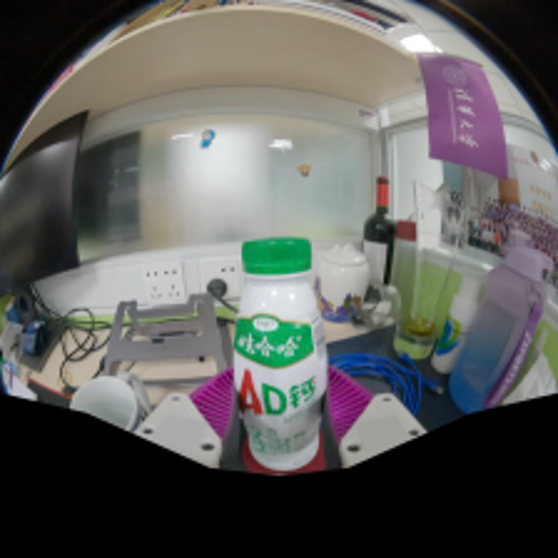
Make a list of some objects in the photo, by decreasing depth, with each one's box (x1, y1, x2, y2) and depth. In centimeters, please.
- wine bottle: [364, 177, 396, 284], 38.0 cm
- white mug: [314, 244, 371, 321], 33.7 cm
- gray laptop stand: [102, 294, 232, 376], 32.3 cm
- blue cable: [329, 354, 443, 416], 23.8 cm

